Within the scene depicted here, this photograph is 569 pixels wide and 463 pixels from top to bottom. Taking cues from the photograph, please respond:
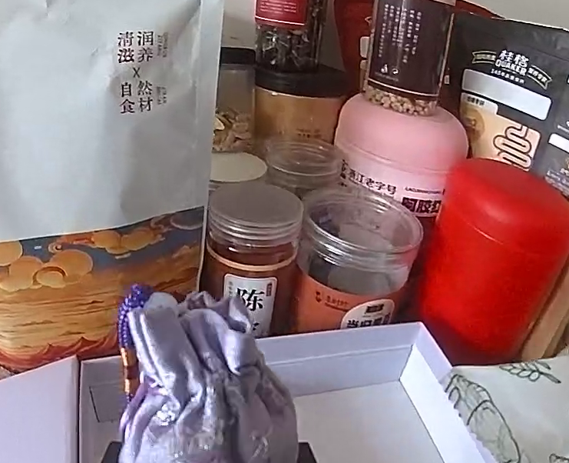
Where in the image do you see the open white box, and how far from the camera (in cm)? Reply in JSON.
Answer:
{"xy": [378, 444], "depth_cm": 28.5}

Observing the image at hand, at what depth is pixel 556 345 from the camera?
0.30 meters

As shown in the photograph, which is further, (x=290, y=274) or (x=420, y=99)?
(x=420, y=99)

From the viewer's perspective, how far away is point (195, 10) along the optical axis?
20.3cm

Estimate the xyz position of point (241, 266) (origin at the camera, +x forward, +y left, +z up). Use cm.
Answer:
(28.9, 2.6, -2.1)

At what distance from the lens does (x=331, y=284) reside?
304 millimetres

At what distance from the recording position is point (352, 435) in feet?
0.95

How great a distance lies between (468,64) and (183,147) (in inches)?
11.68

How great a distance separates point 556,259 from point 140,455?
299mm

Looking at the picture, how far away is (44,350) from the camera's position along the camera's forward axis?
23.9 centimetres

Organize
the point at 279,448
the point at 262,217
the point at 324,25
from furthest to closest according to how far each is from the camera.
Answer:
the point at 324,25 → the point at 262,217 → the point at 279,448

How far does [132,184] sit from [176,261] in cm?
5.8

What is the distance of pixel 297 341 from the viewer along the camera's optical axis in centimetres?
28.8

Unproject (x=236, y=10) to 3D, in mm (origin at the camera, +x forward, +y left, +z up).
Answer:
(391, 35, 200)

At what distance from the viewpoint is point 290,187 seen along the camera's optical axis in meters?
0.34

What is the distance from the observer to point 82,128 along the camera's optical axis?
20.2 cm

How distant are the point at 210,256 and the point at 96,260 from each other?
3.26 inches

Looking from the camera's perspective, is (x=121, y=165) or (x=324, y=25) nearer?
(x=121, y=165)
